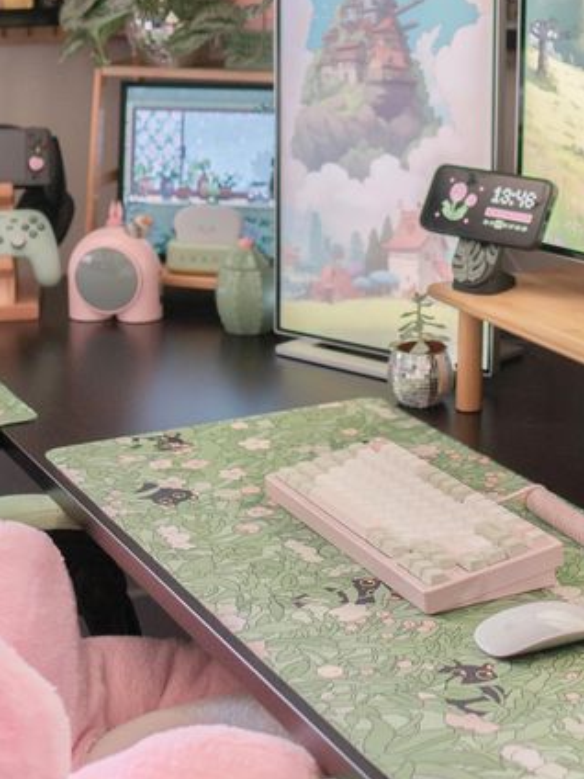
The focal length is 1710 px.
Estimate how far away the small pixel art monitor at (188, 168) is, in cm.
259.6
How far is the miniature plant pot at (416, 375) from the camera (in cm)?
201.6
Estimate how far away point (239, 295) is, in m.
2.37
